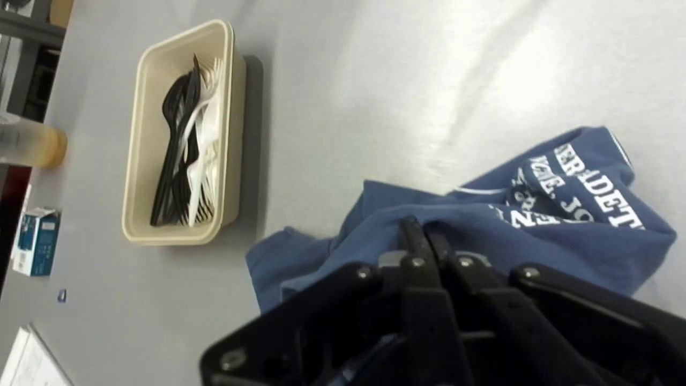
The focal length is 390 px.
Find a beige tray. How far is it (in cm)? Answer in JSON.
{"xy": [149, 118], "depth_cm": 45.5}
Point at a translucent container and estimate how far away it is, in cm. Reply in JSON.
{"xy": [26, 142], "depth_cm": 58.0}
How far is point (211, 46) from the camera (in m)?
0.411
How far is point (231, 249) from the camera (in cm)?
40.5
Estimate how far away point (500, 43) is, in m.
0.290
